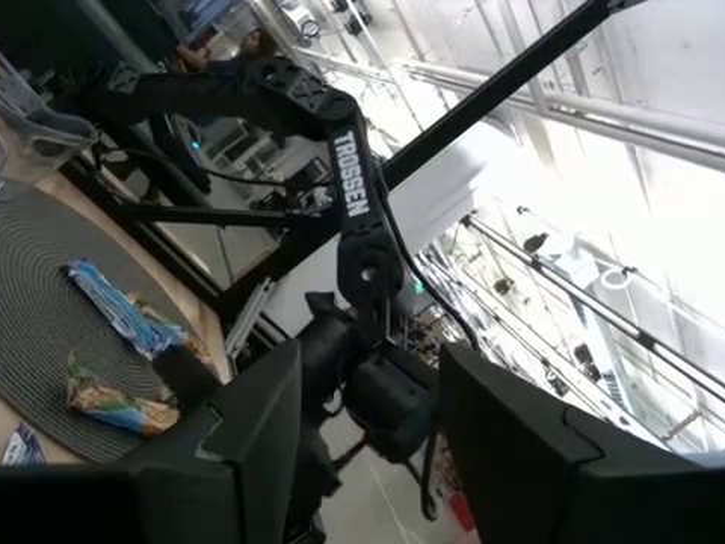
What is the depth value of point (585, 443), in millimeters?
64 mm.
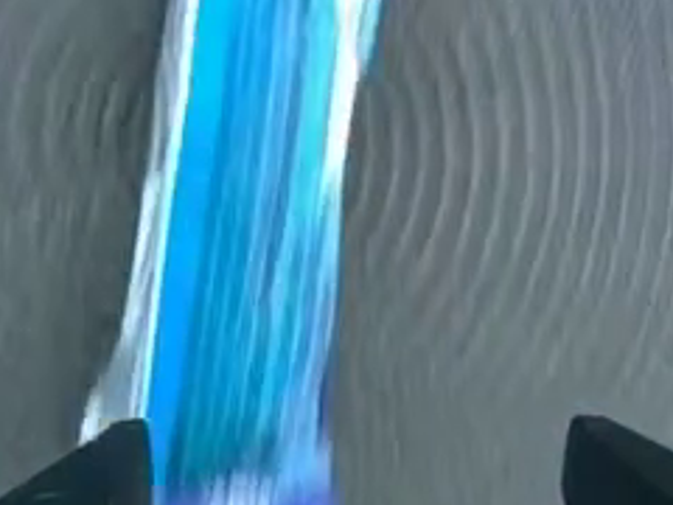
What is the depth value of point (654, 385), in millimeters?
179 mm.
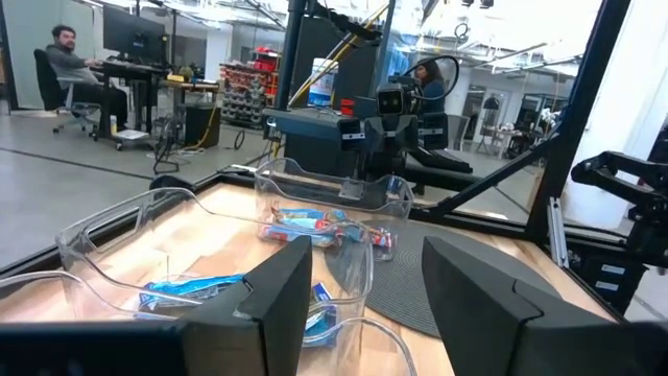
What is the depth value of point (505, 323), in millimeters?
62 mm.
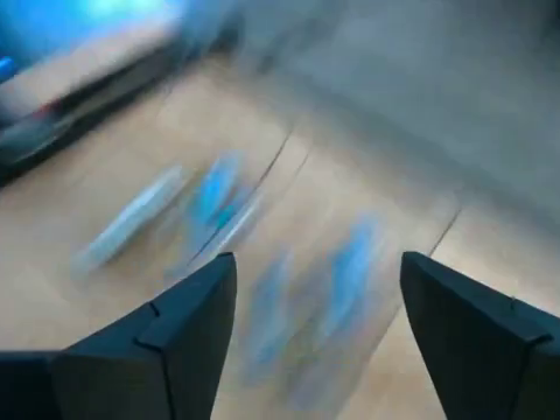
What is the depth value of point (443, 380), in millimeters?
82 mm.
